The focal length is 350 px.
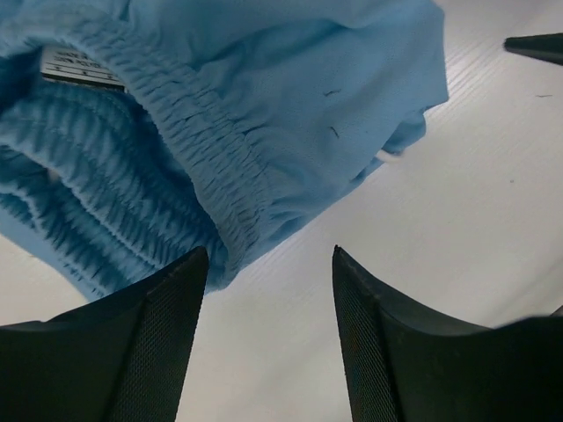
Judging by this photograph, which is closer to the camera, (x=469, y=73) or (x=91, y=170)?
(x=91, y=170)

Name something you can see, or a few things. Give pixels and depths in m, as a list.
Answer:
- gathered waistband (189, 132): 0.146 m

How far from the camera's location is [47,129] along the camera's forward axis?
0.445ft

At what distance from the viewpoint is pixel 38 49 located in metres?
0.129

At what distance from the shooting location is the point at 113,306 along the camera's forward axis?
83mm

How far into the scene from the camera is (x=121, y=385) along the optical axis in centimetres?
7.1

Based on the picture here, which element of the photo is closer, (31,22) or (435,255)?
(31,22)

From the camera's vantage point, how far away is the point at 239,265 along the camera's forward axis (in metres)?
0.174

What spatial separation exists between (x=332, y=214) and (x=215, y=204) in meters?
0.131

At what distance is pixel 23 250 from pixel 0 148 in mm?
97

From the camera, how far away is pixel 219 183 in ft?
0.512

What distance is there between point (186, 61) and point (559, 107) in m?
0.307

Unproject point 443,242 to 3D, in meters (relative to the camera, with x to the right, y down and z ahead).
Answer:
(0.145, 0.025, 0.306)

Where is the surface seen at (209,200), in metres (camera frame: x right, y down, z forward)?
(-0.031, -0.006, 0.150)

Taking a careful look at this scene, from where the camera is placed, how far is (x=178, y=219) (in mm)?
186

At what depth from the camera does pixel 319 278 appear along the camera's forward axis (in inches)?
11.16

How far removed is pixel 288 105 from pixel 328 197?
57mm

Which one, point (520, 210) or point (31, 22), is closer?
point (31, 22)
